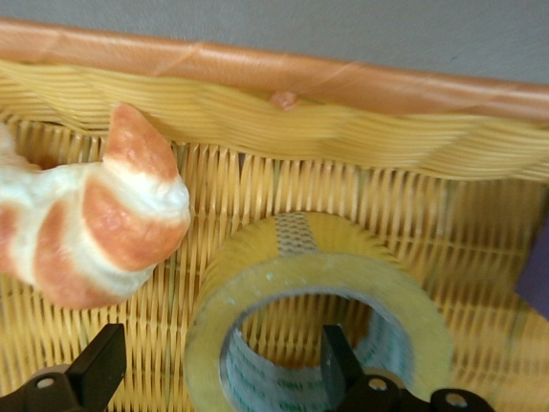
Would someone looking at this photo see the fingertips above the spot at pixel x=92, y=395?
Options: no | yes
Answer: yes
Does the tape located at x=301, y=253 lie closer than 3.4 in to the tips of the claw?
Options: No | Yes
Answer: Yes
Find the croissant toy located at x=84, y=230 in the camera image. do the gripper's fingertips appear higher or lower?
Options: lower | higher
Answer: lower
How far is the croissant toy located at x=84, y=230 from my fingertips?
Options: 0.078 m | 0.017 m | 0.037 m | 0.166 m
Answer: 0.078 m
